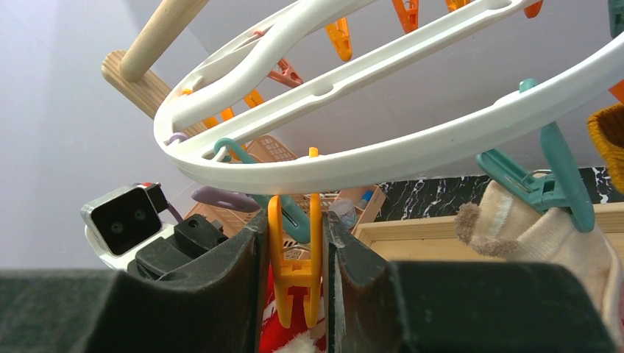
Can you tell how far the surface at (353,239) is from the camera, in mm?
103 millimetres, roughly.
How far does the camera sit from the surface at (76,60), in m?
0.682 metres from the camera.
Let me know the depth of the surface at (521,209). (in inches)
Its depth is about 6.3 inches.
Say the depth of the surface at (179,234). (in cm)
Somewhere near 23.3 centimetres.
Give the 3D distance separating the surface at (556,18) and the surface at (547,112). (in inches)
~18.1 inches
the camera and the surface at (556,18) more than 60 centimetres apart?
no
